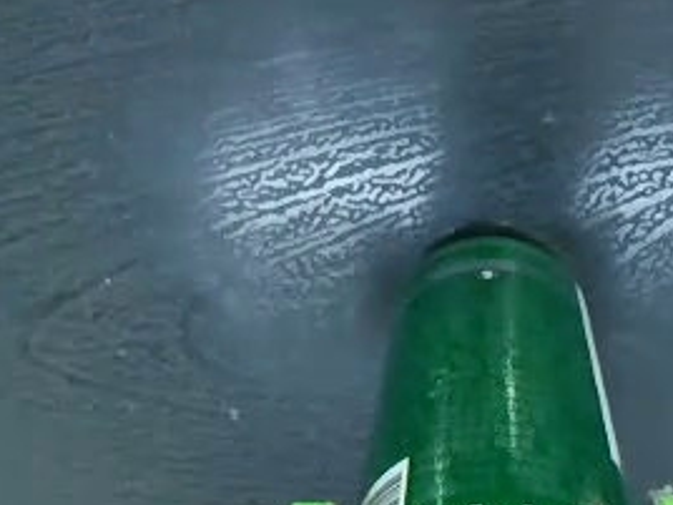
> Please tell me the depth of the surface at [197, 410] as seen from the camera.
12.5 inches
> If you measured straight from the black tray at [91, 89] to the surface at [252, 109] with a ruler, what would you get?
2.2 inches
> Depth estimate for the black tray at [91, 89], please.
11.6 inches
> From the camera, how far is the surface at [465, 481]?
5.1 inches
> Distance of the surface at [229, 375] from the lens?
12.3 inches
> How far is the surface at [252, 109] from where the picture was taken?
11.3 inches
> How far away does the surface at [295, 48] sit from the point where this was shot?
11.0 inches
